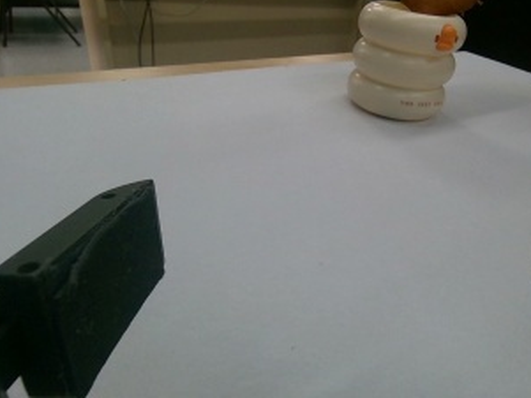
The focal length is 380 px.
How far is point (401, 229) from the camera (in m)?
0.239
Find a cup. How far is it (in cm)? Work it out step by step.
Location: (406, 60)
Edges: (391, 116), (415, 13)
Size in pixels = √((415 - 391)² + (116 - 13)²) = 106 px
Actual size ≈ 9.4 cm
Distance from the camera = focal length × actual size / size in pixels = 380 × 9.4 / 106 = 33.7 cm
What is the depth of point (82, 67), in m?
2.357
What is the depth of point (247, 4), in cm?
161.3
